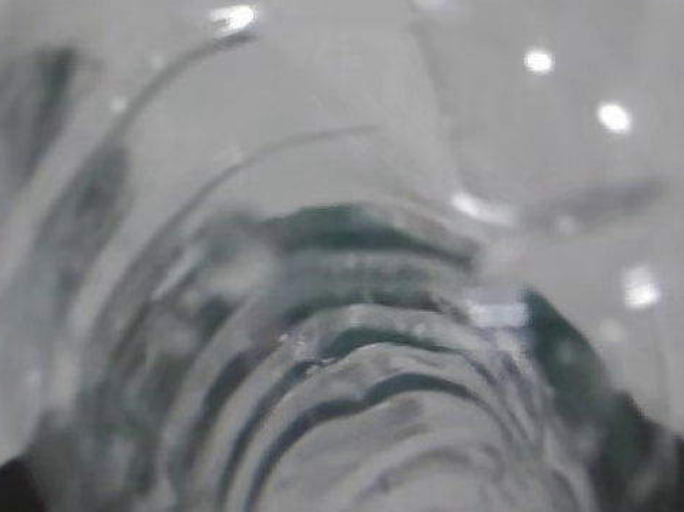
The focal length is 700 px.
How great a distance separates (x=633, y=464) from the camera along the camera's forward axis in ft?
0.26

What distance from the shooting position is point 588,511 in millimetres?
90

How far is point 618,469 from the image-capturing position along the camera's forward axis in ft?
0.26

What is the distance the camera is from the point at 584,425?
0.292 ft

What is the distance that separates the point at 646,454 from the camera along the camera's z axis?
82mm

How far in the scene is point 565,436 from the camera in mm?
97

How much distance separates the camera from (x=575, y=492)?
0.09 metres
